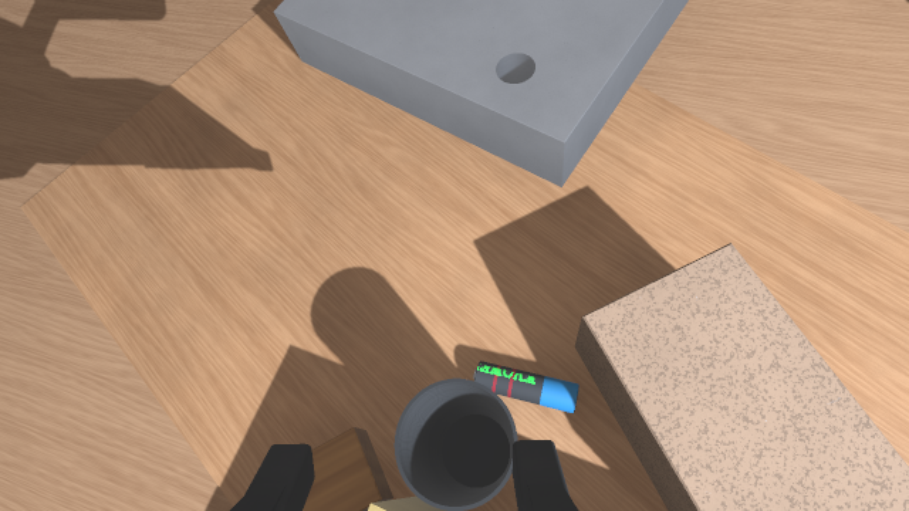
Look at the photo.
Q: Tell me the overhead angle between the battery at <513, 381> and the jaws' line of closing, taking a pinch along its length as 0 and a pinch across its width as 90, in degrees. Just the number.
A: 16
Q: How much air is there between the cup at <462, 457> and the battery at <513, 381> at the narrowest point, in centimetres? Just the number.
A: 1.0
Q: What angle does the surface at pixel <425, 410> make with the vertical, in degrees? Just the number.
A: 4
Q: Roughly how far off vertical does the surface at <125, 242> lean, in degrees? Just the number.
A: 90
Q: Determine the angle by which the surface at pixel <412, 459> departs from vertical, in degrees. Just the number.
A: 4
